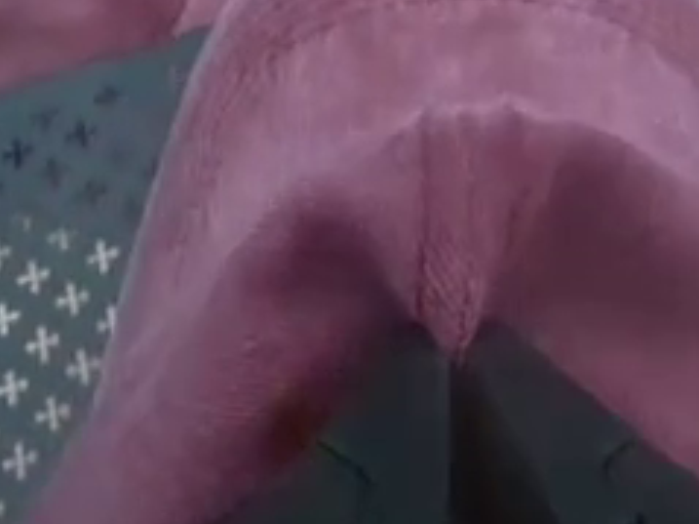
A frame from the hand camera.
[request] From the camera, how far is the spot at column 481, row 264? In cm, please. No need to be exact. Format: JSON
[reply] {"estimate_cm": 11}
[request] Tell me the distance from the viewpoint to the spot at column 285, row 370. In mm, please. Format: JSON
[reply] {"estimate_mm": 109}
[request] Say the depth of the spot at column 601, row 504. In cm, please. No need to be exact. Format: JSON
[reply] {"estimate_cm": 7}
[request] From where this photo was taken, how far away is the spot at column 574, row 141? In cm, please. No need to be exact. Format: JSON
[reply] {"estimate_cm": 11}
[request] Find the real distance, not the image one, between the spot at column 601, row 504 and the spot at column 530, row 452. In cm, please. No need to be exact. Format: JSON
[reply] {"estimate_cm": 1}
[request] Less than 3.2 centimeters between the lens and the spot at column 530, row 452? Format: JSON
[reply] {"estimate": false}
